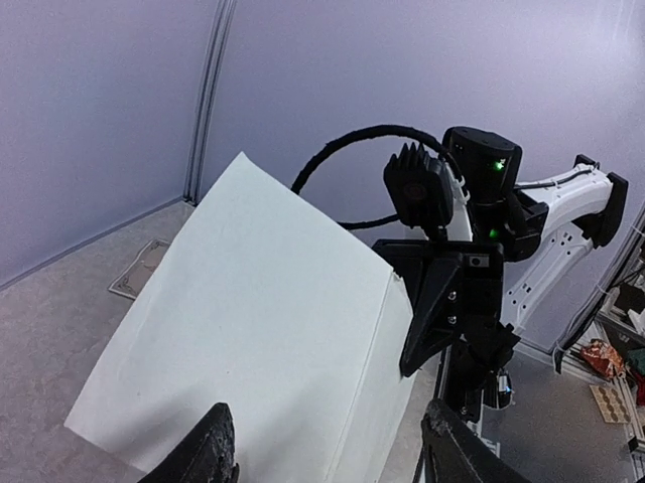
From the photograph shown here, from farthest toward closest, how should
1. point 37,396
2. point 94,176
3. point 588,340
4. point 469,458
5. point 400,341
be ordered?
1. point 588,340
2. point 94,176
3. point 37,396
4. point 400,341
5. point 469,458

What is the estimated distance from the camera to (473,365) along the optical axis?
0.547 meters

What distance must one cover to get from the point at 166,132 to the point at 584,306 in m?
1.036

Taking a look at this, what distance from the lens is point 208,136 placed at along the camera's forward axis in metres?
0.857

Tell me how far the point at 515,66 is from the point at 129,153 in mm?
793

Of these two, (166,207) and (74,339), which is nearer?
(74,339)

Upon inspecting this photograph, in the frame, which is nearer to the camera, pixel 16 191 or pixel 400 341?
pixel 400 341

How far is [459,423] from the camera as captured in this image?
7.7 cm

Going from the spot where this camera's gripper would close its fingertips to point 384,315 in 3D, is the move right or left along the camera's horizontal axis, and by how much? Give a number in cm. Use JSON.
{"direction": "right", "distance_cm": 2.9}

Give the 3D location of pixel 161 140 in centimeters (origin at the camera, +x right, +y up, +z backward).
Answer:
(-37.2, 23.4, -73.9)

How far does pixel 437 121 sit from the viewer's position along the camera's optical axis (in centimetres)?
64.4

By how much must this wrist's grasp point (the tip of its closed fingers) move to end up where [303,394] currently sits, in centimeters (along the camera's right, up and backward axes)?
(-0.9, -1.1, -4.1)

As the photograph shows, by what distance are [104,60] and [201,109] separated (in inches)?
12.83

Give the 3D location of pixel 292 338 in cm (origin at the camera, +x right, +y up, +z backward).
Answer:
(-1.3, -4.0, -14.5)

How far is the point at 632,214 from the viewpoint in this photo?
54.0 cm

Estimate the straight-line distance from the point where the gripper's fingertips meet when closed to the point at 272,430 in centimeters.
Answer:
4.1

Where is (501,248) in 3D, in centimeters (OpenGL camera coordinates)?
(12.3, -0.4, -22.7)

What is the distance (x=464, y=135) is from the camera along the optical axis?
27.9 cm

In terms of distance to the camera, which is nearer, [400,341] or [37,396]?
[400,341]

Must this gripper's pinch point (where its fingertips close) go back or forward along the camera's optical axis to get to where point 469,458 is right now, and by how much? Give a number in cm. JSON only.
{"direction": "back", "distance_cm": 3.3}

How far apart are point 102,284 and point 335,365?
0.554 metres

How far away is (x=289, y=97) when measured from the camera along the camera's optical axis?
0.739 meters

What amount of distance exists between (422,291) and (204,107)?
30.81 inches

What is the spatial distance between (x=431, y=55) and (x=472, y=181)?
1.459ft

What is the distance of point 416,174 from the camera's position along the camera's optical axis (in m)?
0.196

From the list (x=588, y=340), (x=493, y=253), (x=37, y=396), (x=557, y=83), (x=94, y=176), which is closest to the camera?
(x=493, y=253)

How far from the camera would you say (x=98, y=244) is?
24.46 inches
